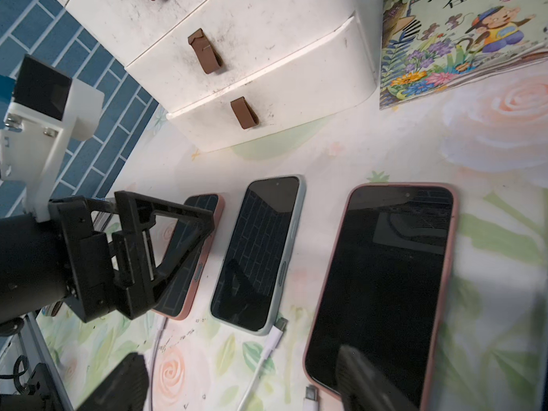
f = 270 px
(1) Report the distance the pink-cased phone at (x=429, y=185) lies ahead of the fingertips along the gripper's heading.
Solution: 12.0 cm
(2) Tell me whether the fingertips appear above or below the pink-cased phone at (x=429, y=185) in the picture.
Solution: Below
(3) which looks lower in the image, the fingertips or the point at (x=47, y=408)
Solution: The point at (x=47, y=408)
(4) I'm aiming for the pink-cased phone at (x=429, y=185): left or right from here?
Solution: Right
